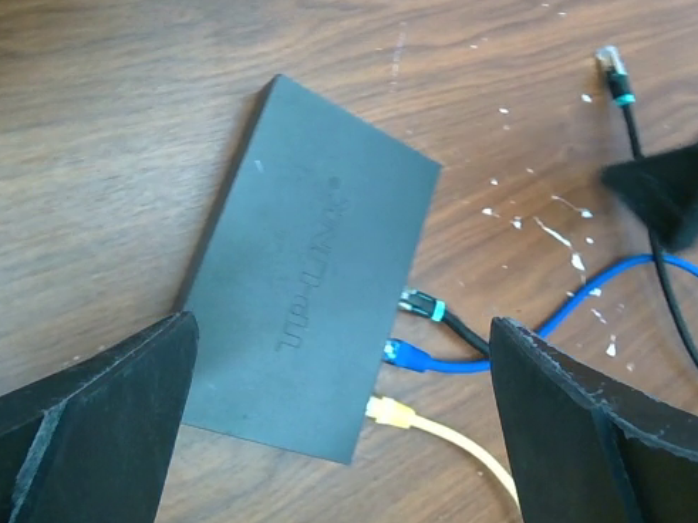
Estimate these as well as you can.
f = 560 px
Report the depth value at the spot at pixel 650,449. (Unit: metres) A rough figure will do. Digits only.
0.06
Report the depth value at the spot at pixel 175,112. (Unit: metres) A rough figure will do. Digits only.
0.26
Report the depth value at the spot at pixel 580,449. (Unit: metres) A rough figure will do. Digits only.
0.09
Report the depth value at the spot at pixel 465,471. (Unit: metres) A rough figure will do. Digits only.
0.33
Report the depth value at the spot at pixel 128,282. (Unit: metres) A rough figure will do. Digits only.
0.25
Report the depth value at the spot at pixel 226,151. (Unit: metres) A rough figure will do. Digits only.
0.27
